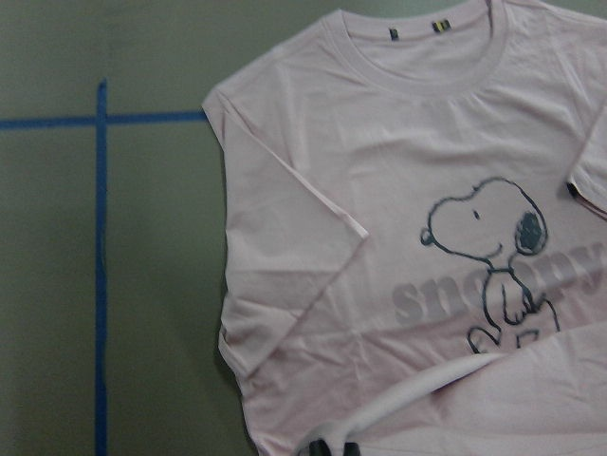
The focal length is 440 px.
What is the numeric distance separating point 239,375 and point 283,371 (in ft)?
0.125

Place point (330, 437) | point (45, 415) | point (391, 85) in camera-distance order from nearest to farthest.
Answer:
point (330, 437) → point (45, 415) → point (391, 85)

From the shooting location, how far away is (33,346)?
38.4 cm

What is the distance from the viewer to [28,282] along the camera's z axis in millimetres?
394

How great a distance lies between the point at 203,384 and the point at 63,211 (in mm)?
204

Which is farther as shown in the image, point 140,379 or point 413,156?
point 413,156

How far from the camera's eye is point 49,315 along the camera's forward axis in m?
0.390

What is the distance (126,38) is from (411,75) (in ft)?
0.945

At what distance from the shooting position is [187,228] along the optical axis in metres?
0.409

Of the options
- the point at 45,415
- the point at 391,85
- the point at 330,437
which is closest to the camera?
the point at 330,437

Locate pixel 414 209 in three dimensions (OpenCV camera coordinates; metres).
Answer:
(0.105, -0.020, 0.419)

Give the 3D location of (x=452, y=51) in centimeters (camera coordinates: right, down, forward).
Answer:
(15.2, -18.3, 45.2)

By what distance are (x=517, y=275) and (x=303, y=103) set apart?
262 mm

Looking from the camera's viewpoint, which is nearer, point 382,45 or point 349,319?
point 349,319

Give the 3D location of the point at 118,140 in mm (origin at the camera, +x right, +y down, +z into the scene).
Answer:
(-178, -87, 422)

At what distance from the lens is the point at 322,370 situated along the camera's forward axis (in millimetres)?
390

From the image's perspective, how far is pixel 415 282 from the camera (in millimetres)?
406

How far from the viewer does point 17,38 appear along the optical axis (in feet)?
1.433

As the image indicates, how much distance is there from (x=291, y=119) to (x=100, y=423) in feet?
1.056

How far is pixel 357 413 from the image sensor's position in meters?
0.203

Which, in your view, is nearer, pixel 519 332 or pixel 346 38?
pixel 519 332

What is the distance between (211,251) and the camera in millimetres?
406

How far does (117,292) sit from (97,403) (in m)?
0.095
